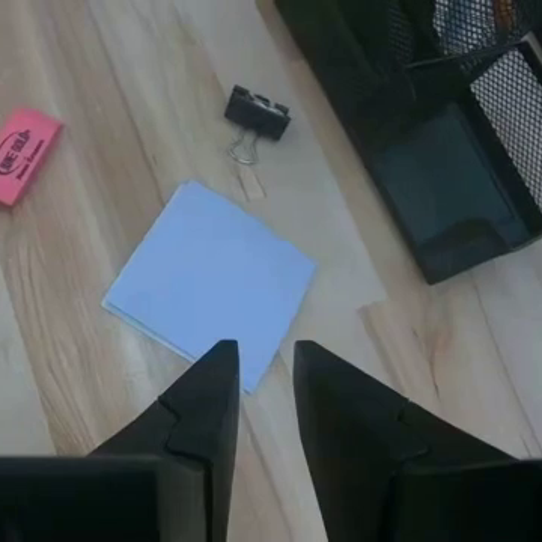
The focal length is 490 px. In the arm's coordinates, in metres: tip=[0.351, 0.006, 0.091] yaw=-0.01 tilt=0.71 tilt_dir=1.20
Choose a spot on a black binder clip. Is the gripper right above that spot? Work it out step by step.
Black binder clip: pixel (256, 110)
Where the gripper would land: (170, 388)
Gap right in the picture: about 0.038 m
Gap up in the picture: about 0.139 m
Picture right, in the arm's axes = (cos(yaw), sin(yaw)) = (cos(-0.01), sin(-0.01)) = (1.000, -0.010)
Picture up, in the arm's axes = (-sin(yaw), cos(yaw)) = (0.010, 1.000)
Move = gap right * picture right + gap up * picture up = 0.038 * (1.000, -0.010) + 0.139 * (0.010, 1.000) = (0.039, 0.139) m
New position = tip + move = (0.351, 0.006) + (0.039, 0.139) = (0.390, 0.145) m
Length of the move = sqrt(0.039^2 + 0.139^2) = 0.144 m
Lined up (within 0.02 m)? 0.144 >= 0.02, so no
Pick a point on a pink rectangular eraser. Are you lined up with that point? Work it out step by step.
Pink rectangular eraser: pixel (15, 154)
Where the gripper would land: (170, 388)
Gap right in the picture: about -0.073 m
Gap up in the picture: about 0.097 m
Picture right, in the arm's axes = (cos(yaw), sin(yaw)) = (cos(-0.01), sin(-0.01)) = (1.000, -0.010)
Picture up, in the arm's axes = (-sin(yaw), cos(yaw)) = (0.010, 1.000)
Move = gap right * picture right + gap up * picture up = -0.073 * (1.000, -0.010) + 0.097 * (0.010, 1.000) = (-0.072, 0.098) m
New position = tip + move = (0.351, 0.006) + (-0.072, 0.098) = (0.279, 0.104) m
Length of the move = sqrt((-0.072)^2 + 0.098^2) = 0.122 m
Lined up (within 0.02 m)? 0.122 >= 0.02, so no
